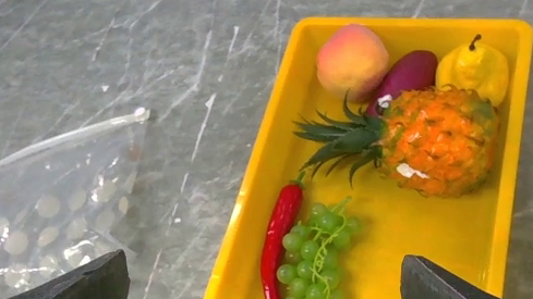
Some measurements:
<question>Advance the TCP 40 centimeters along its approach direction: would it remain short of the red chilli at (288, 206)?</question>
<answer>No</answer>
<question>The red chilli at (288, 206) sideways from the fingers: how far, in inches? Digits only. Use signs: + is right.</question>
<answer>0.4</answer>
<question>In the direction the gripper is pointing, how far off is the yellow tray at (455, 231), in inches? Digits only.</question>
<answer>7.5</answer>
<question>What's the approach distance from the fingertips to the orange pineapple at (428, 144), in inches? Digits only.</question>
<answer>8.5</answer>
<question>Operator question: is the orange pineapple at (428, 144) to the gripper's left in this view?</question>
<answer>No</answer>
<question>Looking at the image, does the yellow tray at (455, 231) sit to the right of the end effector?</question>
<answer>Yes</answer>
